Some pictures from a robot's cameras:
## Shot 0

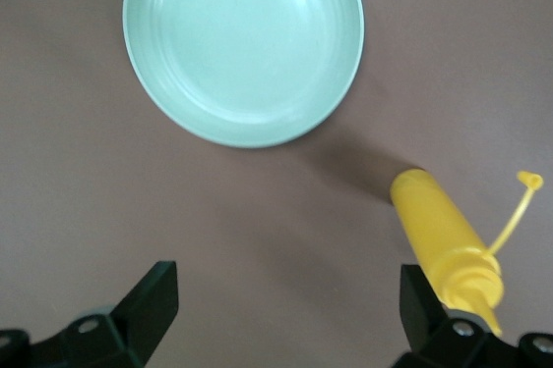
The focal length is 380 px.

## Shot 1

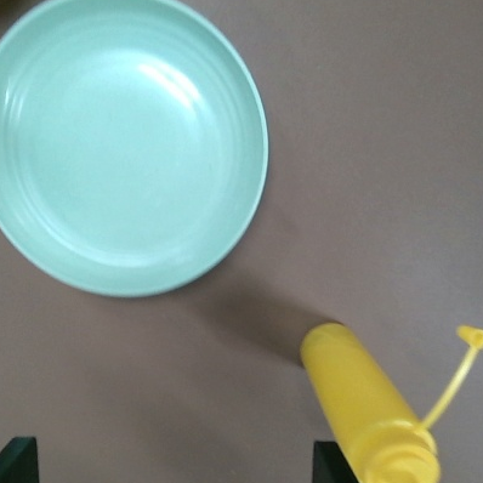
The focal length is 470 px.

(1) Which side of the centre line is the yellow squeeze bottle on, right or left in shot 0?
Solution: right
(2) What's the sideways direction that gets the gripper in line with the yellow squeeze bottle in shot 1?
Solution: right
